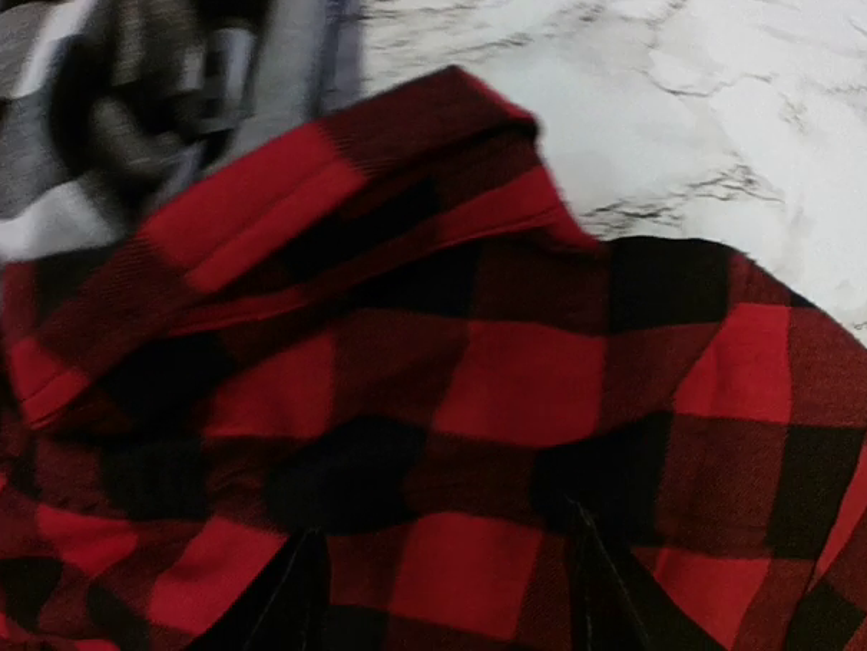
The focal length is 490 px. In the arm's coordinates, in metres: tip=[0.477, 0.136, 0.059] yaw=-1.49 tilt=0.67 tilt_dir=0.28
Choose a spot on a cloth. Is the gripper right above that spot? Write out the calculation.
Cloth: pixel (366, 341)
Spot straight below the gripper: (455, 511)
Offset right in the picture ≈ -0.025 m
Offset up in the picture ≈ 0.049 m
Picture right, in the arm's axes = (cos(yaw), sin(yaw)) = (cos(-1.49), sin(-1.49)) = (0.081, -0.997)
Picture up, in the arm's axes = (-sin(yaw), cos(yaw)) = (0.997, 0.081)
Move = offset right × picture right + offset up × picture up = -0.025 × (0.081, -0.997) + 0.049 × (0.997, 0.081) = (0.047, 0.029) m
New position = tip + move = (0.477, 0.136) + (0.047, 0.029) = (0.524, 0.165) m
Distance to move = √(0.047² + 0.029²) = 0.055 m
Lined up (within 0.02 m)? 0.055 ≥ 0.02, so no
